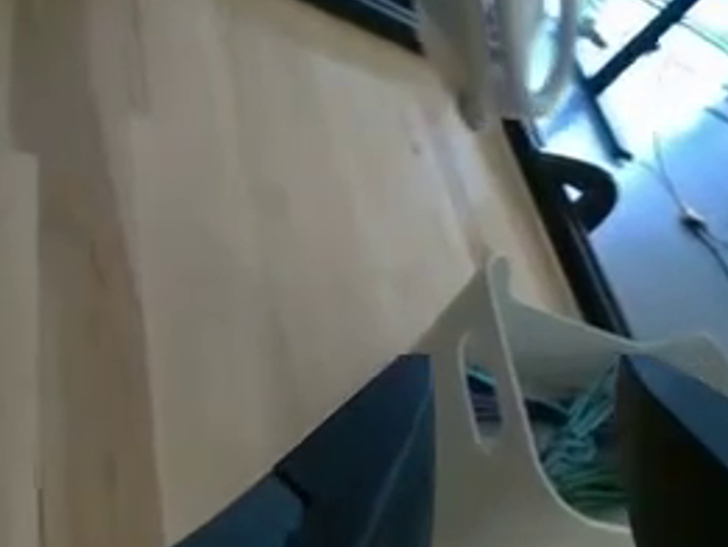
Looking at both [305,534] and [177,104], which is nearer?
[305,534]

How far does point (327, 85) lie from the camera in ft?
1.93

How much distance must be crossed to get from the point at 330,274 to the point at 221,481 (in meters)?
0.14

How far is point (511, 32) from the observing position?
12.1 centimetres

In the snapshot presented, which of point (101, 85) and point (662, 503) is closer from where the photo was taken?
point (662, 503)

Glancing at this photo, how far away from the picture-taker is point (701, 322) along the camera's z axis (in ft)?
9.14

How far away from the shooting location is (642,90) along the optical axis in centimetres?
382.9

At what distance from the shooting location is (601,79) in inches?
134.80

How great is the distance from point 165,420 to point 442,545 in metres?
0.13

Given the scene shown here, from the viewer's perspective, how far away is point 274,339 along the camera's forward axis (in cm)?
42.5

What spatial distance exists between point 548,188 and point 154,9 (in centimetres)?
30.9

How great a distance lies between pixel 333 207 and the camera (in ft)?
1.69

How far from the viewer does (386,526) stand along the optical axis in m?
0.07

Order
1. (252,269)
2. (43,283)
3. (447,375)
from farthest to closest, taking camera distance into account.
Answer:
(252,269)
(447,375)
(43,283)

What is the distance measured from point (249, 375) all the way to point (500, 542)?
128 millimetres

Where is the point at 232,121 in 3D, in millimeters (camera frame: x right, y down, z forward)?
(-71, -85, 506)

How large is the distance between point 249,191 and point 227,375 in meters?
0.12

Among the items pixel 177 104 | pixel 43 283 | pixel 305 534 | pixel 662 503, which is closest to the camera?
pixel 305 534

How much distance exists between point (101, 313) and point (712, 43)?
4726 millimetres

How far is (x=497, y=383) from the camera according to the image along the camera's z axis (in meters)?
0.38

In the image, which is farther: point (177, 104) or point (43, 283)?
point (177, 104)

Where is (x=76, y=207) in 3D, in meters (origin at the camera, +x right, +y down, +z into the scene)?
(-0.122, -0.029, 0.401)

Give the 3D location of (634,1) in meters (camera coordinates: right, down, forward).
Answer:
(1.300, -1.305, 4.172)
